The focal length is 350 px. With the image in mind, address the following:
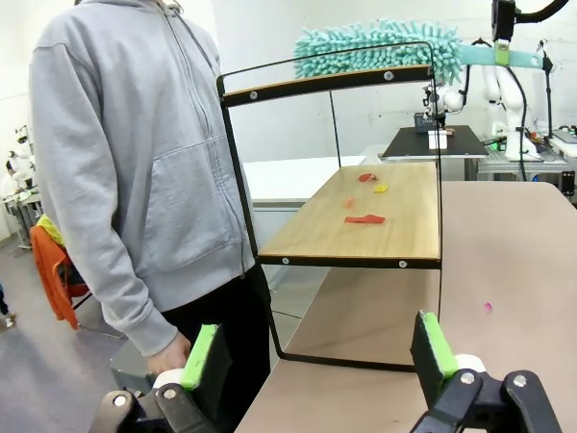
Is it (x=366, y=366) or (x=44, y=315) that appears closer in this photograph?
(x=366, y=366)

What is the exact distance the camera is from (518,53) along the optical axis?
0.402 metres

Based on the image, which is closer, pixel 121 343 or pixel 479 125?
pixel 121 343

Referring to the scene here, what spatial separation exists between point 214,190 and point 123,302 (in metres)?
0.253

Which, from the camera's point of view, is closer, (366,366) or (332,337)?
(366,366)

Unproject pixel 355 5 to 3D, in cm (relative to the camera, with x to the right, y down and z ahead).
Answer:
(68.6, -219.4, 311.9)

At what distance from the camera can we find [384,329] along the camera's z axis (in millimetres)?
467

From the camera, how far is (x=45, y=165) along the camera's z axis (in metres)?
0.399

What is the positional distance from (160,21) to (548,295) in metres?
0.810

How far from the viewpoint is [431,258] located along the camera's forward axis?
1.044 feet

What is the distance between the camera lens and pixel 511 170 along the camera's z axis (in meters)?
1.694

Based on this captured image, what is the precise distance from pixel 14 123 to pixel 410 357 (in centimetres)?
585.1

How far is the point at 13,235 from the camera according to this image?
410.4 cm

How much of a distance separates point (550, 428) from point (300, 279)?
14.72 inches

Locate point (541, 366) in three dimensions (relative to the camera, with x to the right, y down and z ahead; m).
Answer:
(0.314, 0.184, 0.322)

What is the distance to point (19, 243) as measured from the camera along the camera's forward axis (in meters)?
3.963

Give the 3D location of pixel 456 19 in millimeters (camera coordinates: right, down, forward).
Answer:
(1672, -1981, 2824)

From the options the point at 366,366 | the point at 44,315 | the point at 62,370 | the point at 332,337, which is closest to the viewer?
the point at 366,366

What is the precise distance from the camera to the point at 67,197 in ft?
1.338

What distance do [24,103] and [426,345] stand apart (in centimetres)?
605.9

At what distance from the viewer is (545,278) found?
47.7 centimetres

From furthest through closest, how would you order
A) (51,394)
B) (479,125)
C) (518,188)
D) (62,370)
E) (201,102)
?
(479,125)
(62,370)
(51,394)
(518,188)
(201,102)

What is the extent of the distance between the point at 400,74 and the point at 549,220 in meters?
0.666
